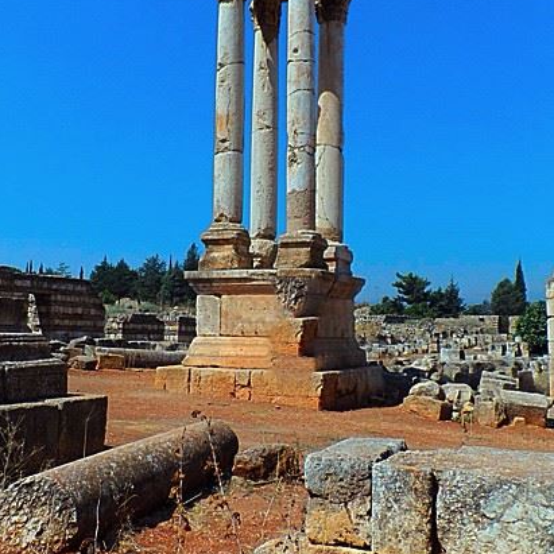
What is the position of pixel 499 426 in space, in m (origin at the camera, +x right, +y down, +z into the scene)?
(3.11, 2.08, 10.36)

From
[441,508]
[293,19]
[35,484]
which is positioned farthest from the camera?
[293,19]

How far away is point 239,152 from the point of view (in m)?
13.4

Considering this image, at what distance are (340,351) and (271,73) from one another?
5.52 meters

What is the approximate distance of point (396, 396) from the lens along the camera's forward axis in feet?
42.7

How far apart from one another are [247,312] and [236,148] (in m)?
3.04

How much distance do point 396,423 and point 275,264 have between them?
362 centimetres

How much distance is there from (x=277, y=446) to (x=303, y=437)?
1922 millimetres

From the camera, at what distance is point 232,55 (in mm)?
13372

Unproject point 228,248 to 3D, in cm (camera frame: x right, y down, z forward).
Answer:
(-85, -50, 1300)

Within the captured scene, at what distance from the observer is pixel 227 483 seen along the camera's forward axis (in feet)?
20.0

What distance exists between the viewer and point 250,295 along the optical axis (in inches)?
492

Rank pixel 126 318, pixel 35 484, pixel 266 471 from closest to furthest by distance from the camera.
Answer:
pixel 35 484
pixel 266 471
pixel 126 318

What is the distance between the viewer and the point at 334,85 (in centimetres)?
1408

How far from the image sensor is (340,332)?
525 inches

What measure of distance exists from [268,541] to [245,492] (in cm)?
143

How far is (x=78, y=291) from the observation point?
1071 inches

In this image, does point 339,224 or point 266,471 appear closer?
point 266,471

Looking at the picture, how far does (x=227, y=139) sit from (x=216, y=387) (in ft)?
14.5

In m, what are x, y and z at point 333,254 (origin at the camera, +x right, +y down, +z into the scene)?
(1.01, -0.41, 13.13)

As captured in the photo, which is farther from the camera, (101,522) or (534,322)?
(534,322)

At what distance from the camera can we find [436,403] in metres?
10.9

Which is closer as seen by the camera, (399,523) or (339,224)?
(399,523)
